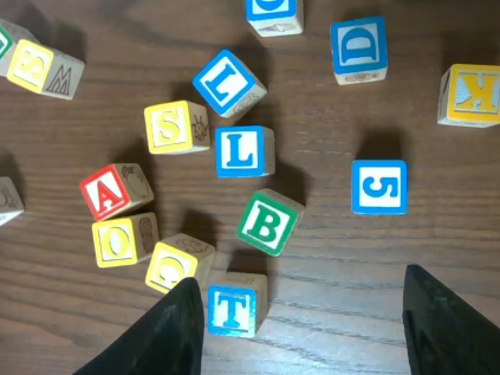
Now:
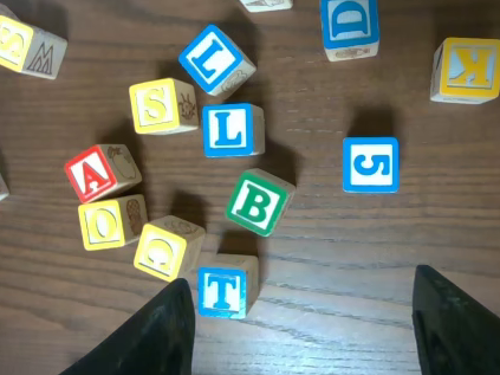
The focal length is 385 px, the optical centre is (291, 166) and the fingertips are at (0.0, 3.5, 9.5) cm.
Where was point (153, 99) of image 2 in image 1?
[167, 121]
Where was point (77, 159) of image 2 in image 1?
[92, 178]
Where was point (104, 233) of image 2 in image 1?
[117, 251]
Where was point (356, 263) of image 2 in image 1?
[364, 282]
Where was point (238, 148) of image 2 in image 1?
[249, 169]
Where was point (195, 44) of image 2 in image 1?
[209, 68]
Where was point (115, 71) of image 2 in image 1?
[130, 92]
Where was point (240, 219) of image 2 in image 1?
[251, 239]
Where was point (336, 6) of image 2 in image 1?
[345, 33]
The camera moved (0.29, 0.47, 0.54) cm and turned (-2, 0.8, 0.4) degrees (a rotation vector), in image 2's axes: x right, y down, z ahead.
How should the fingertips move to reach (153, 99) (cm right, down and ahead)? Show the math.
Match in image 1: (167, 121)
Lens distortion: small
Without the rotation = (167, 121) rotated by (2, -0.8, -0.4) degrees = (160, 108)
Shift in y = 108 - 99 = 9 px, too small to triangulate
Depth by eye ~ 23.2 cm
Right of the camera = (x - centre x) * depth / focal length = (153 - 291) * 23.2 / 385 = -8.3 cm
Down from the camera = (y - centre y) * depth / focal length = (99 - 166) * 23.2 / 385 = -4.0 cm
From the fingertips = (right, down, depth) - fingertips = (-8.3, -4.0, 23.2) - (0.0, 3.5, 9.5) = (-8.3, -7.5, 13.7) cm
Would closing now pinch that exact spot? no
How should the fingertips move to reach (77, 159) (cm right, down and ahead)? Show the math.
Match in image 1: (92, 178)
Lens distortion: small
Without the rotation = (92, 178) rotated by (2, -0.8, -0.4) degrees = (85, 166)
Shift in x = 85 - 77 = 8 px, too small to triangulate
Depth by eye ~ 24.3 cm
Right of the camera = (x - centre x) * depth / focal length = (77 - 291) * 24.3 / 385 = -13.5 cm
Down from the camera = (y - centre y) * depth / focal length = (159 - 166) * 24.3 / 385 = -0.4 cm
From the fingertips = (right, down, depth) - fingertips = (-13.5, -0.4, 24.3) - (0.0, 3.5, 9.5) = (-13.5, -3.9, 14.8) cm
Would closing now pinch that exact spot? no
